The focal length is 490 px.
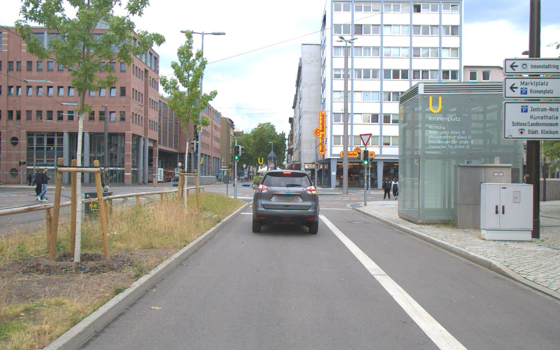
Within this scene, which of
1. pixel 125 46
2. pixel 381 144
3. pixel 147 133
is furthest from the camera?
pixel 147 133

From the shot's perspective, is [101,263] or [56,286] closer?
[56,286]

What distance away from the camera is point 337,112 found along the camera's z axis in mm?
64857

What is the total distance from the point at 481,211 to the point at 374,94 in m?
52.6

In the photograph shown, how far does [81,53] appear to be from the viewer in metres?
7.61

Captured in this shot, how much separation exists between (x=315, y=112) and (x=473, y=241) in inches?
2703

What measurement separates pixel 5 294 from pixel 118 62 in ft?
13.6

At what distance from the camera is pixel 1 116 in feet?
232

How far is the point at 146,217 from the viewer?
450 inches

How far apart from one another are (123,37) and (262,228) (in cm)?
686

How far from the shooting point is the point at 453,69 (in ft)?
212

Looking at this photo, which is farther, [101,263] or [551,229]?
[551,229]

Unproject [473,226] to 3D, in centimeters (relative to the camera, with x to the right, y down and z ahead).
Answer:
(564, 144, 1422)

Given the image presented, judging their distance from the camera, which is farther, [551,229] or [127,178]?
[127,178]

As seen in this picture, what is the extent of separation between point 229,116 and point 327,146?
21.6 meters

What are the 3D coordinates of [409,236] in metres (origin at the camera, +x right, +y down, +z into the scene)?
(3.61, 1.63, 13.59)

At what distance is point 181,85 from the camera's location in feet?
53.9

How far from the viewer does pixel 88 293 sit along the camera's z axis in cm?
574

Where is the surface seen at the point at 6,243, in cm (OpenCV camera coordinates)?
(-504, 119, 914)

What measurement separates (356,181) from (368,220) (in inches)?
2159

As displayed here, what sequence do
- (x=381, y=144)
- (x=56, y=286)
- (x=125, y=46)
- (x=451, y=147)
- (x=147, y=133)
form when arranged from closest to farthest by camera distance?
(x=56, y=286)
(x=125, y=46)
(x=451, y=147)
(x=381, y=144)
(x=147, y=133)

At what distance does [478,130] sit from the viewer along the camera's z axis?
1575 centimetres

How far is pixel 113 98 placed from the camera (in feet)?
218
